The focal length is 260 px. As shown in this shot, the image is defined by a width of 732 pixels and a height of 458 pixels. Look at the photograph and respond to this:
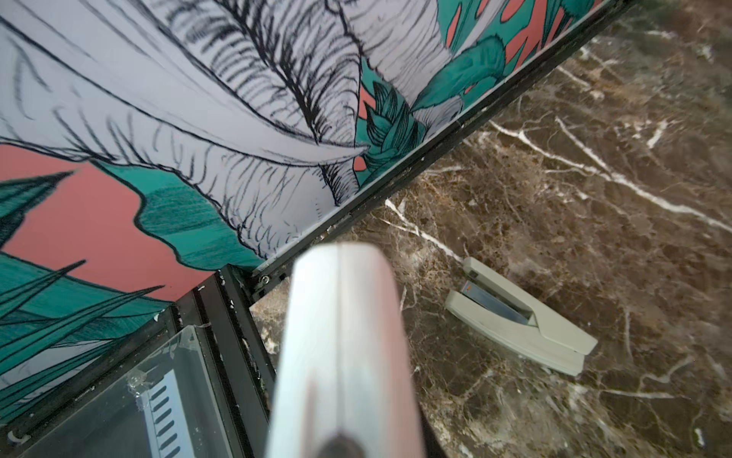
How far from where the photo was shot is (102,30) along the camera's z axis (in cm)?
12.8

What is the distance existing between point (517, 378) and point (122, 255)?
34.7 centimetres

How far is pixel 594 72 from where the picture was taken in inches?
12.55

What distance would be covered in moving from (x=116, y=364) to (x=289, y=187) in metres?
0.27

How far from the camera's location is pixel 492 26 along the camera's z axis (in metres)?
0.30

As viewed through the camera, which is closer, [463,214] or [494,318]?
[494,318]

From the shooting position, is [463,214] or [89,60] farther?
[463,214]

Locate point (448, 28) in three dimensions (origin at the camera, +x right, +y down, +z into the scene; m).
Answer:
(0.091, -0.181, 0.259)

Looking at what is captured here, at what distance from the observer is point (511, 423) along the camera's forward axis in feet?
0.24

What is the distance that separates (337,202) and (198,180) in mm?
176

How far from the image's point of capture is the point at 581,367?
0.19m

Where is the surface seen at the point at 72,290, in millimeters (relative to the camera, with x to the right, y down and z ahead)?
(-240, 55, 215)

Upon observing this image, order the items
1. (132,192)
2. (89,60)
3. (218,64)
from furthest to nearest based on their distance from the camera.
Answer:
(132,192) → (218,64) → (89,60)

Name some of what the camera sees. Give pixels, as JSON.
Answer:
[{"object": "remote control", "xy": [340, 337]}]

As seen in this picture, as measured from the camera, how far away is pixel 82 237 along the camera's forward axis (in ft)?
0.62

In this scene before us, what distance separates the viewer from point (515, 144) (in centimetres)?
30.0

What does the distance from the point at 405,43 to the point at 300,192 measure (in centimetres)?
17.5

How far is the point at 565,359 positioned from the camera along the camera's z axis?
191mm
